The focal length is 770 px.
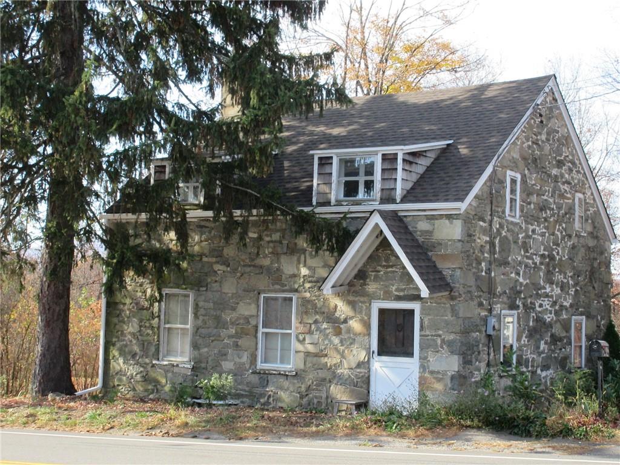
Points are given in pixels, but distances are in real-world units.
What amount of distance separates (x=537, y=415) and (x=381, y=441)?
2.74m

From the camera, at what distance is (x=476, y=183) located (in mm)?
14602

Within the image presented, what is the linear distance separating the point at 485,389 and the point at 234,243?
20.0 feet

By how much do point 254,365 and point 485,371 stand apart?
15.6 ft

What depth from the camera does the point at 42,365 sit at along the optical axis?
1661cm

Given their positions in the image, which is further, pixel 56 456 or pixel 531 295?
pixel 531 295

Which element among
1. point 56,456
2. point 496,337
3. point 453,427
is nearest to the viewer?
point 56,456

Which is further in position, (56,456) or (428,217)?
(428,217)

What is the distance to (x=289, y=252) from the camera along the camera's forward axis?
16.1 m

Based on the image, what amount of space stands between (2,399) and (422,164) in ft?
35.2

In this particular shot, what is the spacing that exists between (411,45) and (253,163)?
1762cm

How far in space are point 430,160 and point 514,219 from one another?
219 cm

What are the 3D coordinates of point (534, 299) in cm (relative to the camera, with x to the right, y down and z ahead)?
(491, 146, 1691)

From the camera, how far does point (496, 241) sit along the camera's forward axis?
50.6ft

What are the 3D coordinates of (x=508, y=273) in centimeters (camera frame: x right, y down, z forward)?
(408, 84, 1588)

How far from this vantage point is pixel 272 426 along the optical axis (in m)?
13.5

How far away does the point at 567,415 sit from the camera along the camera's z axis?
510 inches

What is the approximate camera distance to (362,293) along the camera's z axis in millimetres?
15102

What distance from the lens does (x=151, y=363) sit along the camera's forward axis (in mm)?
17500

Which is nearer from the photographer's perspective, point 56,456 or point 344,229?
point 56,456

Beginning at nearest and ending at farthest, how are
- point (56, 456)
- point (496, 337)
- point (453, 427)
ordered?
point (56, 456) → point (453, 427) → point (496, 337)

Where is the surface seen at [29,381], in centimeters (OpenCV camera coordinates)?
(-853, 454, 2355)

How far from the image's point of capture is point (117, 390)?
58.4 ft
